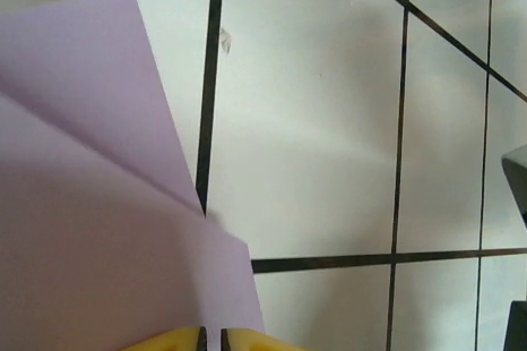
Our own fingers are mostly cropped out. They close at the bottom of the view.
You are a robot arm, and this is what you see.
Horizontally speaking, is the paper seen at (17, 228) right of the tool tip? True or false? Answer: false
